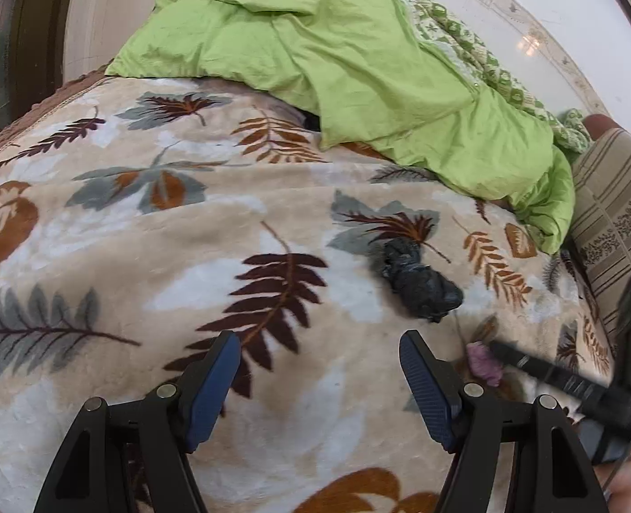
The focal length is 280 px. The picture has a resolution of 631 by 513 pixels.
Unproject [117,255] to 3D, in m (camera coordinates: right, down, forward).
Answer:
(-0.132, -0.001, 0.150)

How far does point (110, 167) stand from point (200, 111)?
0.161 meters

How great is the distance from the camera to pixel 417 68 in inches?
14.24

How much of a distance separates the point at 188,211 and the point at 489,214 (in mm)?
509

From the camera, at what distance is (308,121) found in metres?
0.394

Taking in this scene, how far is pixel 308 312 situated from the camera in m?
0.185

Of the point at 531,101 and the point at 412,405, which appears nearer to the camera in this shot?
the point at 412,405

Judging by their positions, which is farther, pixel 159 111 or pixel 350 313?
pixel 159 111

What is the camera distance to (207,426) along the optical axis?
7.2cm

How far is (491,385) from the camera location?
0.188m

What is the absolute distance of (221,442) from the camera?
4.43 inches

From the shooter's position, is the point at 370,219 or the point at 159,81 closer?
the point at 370,219

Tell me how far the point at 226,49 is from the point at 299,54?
0.367 feet

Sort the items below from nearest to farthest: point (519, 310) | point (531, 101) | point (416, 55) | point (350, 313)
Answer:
point (350, 313) → point (519, 310) → point (416, 55) → point (531, 101)

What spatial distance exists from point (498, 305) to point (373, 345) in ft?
0.634

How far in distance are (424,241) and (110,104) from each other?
48.1 centimetres

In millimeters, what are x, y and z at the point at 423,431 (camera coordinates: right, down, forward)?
(73, 119, 151)

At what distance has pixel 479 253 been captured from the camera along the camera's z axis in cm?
33.4

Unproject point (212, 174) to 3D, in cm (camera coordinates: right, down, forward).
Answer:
(-9.7, -7.6, 23.9)

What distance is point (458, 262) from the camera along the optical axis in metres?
0.298

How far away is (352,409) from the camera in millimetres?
150

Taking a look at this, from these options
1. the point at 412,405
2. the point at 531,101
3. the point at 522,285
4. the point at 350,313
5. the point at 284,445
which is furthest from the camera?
the point at 531,101

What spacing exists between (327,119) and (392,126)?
4.48 inches
